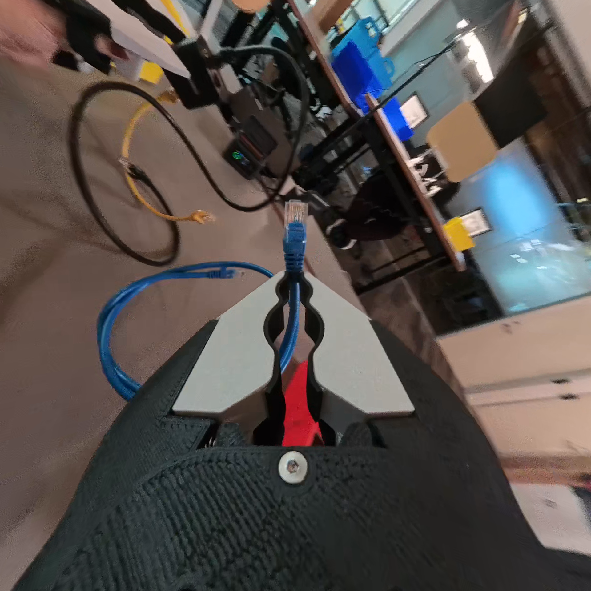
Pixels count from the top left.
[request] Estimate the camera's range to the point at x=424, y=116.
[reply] ~85.6 inches
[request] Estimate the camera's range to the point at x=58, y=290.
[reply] ~9.3 inches
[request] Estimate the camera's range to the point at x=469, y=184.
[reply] ~123.4 inches
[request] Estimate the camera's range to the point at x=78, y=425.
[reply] ~8.3 inches
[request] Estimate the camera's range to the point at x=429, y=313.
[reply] ~152.5 inches
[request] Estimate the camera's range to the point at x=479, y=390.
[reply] ~148.3 inches
